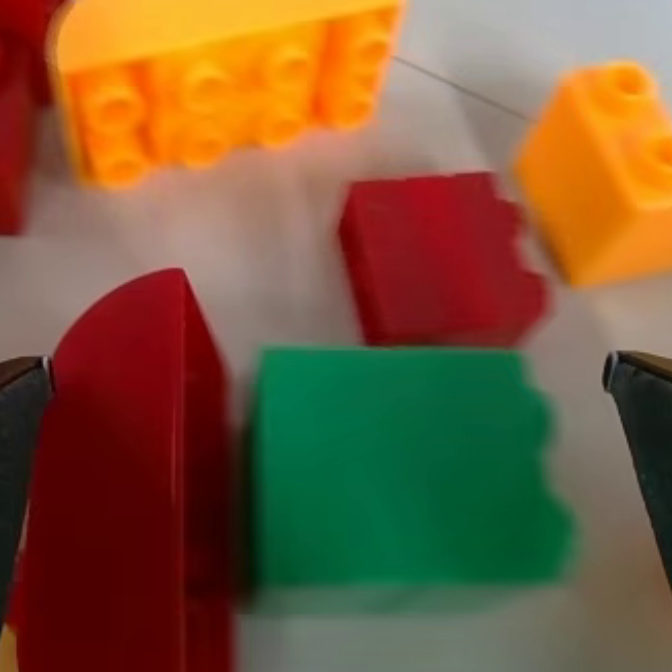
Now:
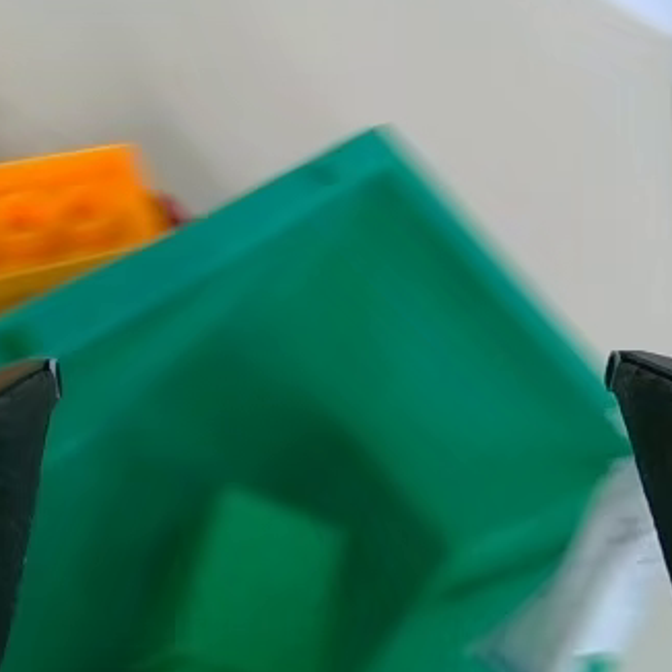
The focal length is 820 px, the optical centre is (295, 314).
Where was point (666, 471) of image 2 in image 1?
on the gripper
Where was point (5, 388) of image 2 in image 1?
on the gripper
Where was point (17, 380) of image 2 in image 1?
on the gripper
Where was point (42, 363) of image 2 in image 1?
on the gripper
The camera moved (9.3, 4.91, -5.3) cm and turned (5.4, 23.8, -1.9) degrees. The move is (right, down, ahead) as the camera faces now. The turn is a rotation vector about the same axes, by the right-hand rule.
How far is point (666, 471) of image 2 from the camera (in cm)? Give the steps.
In image 1: it moves with the camera, so can't triangulate
Depth by eye ≈ 8.9 cm
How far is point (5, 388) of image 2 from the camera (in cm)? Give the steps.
In image 1: it moves with the camera, so can't triangulate
Depth by eye ≈ 8.5 cm
